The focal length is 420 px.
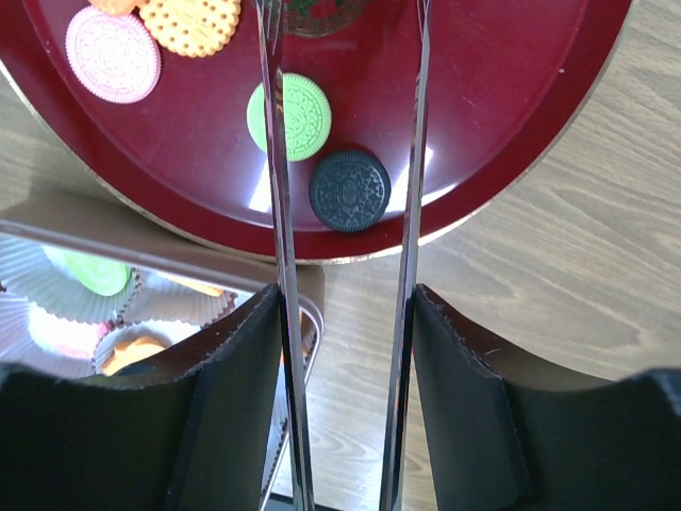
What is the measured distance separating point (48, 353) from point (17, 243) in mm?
81

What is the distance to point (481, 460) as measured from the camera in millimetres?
76

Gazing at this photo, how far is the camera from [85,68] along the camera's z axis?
20.3 centimetres

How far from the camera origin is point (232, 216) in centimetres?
24.1

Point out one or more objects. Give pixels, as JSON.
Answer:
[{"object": "green cookie", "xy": [291, 116]}]

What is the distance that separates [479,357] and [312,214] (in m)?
0.17

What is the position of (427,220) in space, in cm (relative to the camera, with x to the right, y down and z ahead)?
(4.6, -2.1, 23.3)

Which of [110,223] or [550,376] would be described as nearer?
[550,376]

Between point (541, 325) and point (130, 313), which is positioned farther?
point (541, 325)

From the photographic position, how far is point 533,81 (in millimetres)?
218

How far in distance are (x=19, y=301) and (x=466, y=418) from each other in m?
0.27

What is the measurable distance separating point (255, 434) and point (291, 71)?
0.586 feet

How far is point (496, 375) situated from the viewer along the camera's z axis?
0.07 meters

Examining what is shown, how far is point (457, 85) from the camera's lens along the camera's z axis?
21.8 centimetres

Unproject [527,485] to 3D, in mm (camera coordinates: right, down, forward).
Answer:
(26, 32, 58)

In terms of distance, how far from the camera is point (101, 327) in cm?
25.5

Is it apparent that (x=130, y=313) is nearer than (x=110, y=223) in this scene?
No

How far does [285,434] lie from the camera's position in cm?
27.9
